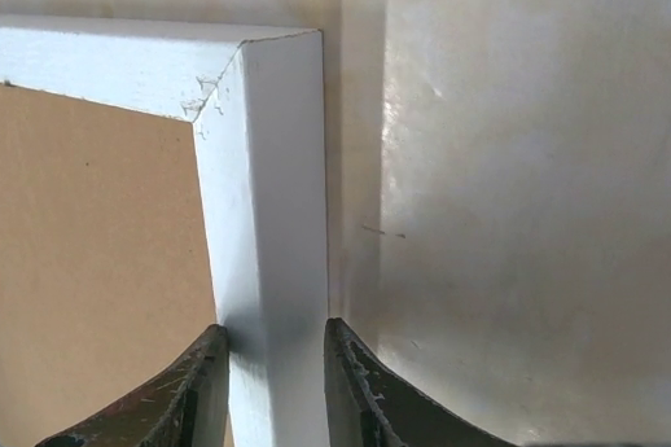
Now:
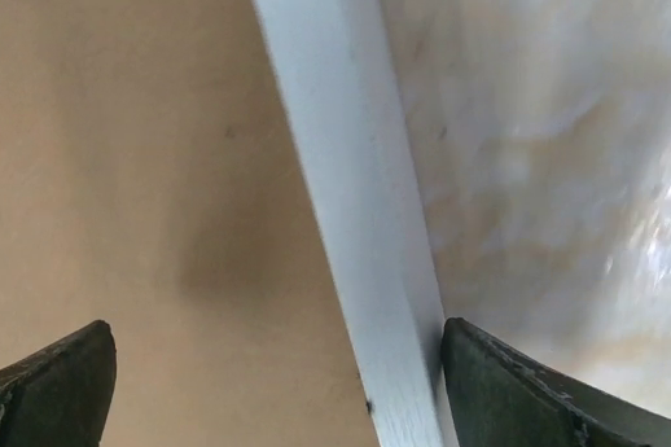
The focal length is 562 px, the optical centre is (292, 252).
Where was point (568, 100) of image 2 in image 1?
out of view
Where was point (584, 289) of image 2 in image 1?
out of view
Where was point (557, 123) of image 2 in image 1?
out of view
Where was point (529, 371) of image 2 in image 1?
on the gripper
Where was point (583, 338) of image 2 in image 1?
out of view
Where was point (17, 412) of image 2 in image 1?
on the gripper
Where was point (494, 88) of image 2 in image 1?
out of view
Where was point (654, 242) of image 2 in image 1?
out of view
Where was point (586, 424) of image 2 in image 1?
on the gripper
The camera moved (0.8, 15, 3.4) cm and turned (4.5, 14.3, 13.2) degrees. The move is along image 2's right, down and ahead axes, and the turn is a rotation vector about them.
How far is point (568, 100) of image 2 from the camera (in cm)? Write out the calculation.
In image 1: out of view, so can't triangulate
Depth ≈ 12.1 cm
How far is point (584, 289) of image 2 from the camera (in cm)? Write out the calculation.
In image 1: out of view, so can't triangulate
Depth ≈ 13.9 cm
